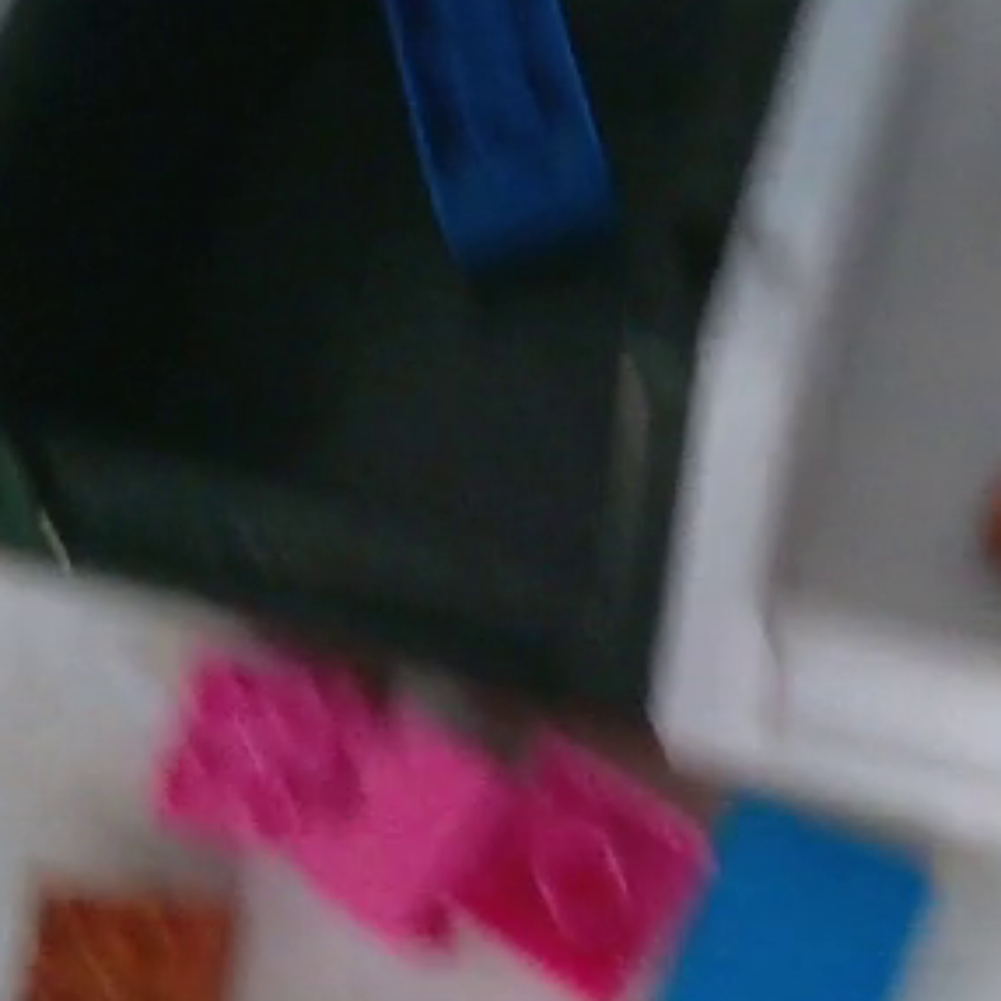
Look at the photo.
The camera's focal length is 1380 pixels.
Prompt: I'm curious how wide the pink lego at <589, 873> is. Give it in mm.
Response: Something like 32 millimetres.

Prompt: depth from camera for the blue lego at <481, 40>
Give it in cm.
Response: It's roughly 25.4 centimetres from the lens.

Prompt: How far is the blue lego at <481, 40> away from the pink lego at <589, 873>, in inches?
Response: Around 6.0 inches, point to point.

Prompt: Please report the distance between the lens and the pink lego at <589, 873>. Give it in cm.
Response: It's 21.7 centimetres away.

